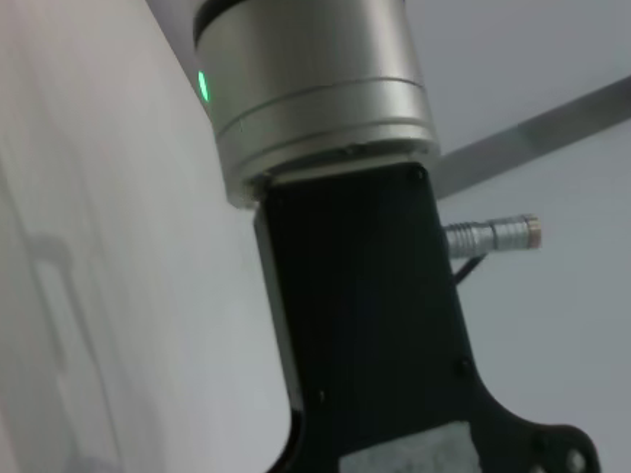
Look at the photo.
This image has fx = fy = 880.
1. Pixel [424, 338] — depth? Answer in a sentence.
The distance between the lens and pixel [424, 338] is 19.7 cm.
2. I'm trying to tell which is farther from the camera, pixel [314, 264] or pixel [444, 58]. Answer in a sentence.
As for pixel [314, 264] and pixel [444, 58], the farther away is pixel [444, 58].
3. What depth does the camera see pixel [298, 350] at? Answer in a sentence.
From where the picture was taken, pixel [298, 350] is about 19.4 cm away.
4. Need the closer of pixel [202, 31] and pixel [86, 251] to the camera. Answer in a sentence.
Comparing pixel [202, 31] with pixel [86, 251], the nearer to the camera is pixel [202, 31].
